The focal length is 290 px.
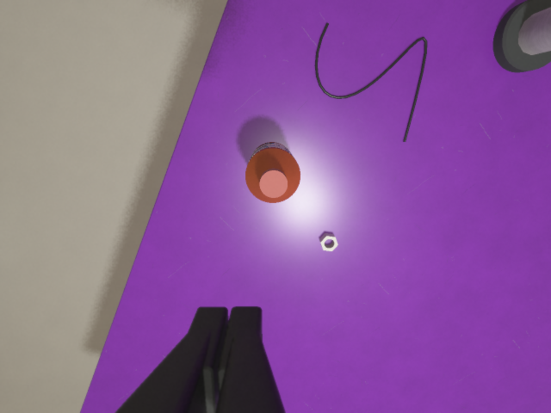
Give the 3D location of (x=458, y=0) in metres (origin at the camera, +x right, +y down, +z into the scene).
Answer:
(0.248, -0.279, 0.388)

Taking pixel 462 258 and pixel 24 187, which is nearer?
pixel 462 258

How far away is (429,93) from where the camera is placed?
42.1 centimetres

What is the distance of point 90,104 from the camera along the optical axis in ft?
3.904

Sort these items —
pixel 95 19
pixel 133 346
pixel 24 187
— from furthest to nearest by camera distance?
pixel 24 187 → pixel 95 19 → pixel 133 346

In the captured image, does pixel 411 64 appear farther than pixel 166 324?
No

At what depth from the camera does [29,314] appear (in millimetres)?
1472

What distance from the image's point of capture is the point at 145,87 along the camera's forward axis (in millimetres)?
1176

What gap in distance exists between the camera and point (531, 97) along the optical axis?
1.399 ft

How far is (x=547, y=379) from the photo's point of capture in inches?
23.08

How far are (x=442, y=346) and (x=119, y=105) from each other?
135.6 cm

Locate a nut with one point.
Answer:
[330, 246]

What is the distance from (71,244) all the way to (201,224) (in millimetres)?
1244

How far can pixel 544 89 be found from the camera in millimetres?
424

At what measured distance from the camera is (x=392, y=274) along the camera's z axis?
1.664 ft

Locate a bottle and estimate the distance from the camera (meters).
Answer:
[272,176], 0.303 meters

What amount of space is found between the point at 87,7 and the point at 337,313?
138.5 cm

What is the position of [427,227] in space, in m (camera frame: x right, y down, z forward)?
(0.256, 0.036, 0.483)

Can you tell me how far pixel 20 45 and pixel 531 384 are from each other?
189.9cm
